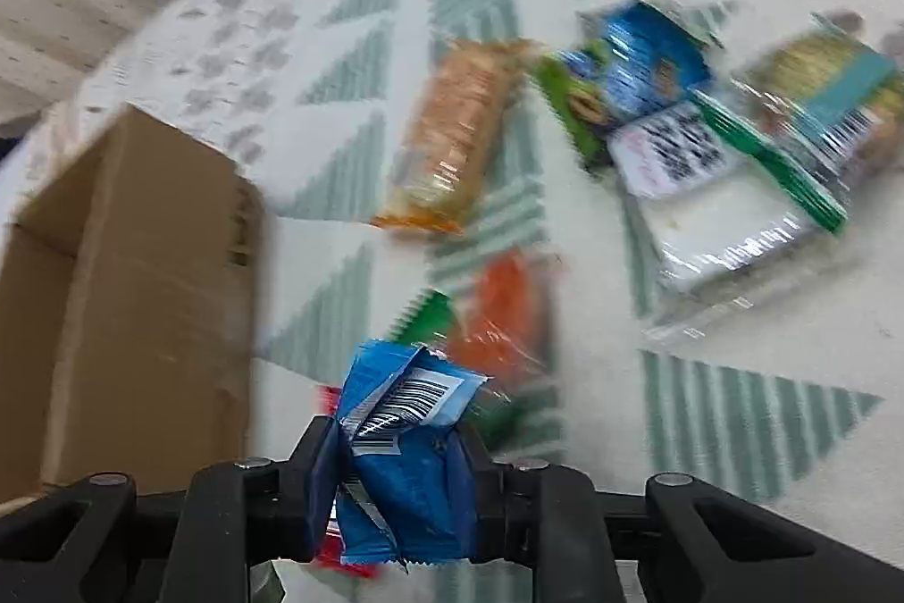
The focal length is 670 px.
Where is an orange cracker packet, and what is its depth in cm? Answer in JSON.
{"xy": [456, 141], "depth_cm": 26.6}
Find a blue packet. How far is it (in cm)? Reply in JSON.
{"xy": [403, 454], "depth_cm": 12.5}
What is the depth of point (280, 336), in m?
0.316
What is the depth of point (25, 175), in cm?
81.3
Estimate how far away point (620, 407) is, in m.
0.197
